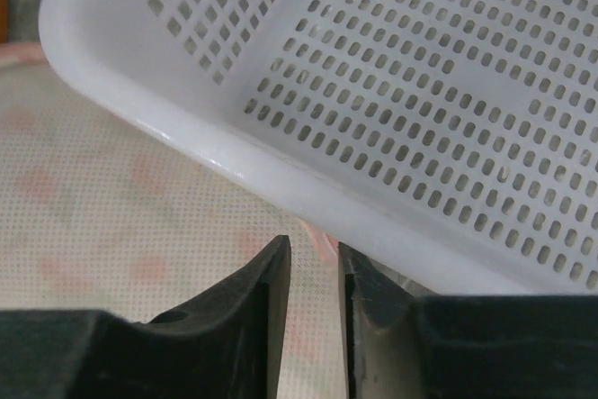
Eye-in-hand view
Q: Is the fingertip distance to the basket @ 458,119 shorter than 20cm?
A: yep
